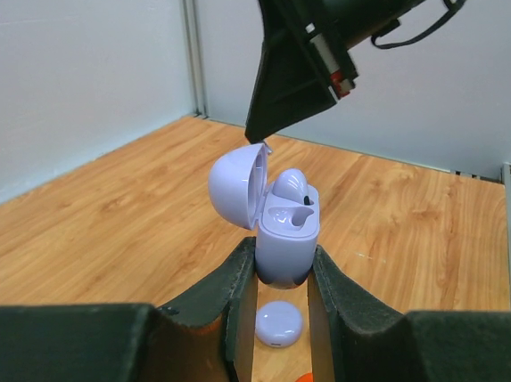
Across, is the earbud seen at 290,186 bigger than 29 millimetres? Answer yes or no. no
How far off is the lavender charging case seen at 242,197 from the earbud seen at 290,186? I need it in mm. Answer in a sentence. The earbud seen at 290,186 and the lavender charging case seen at 242,197 sit about 27 millimetres from each other.
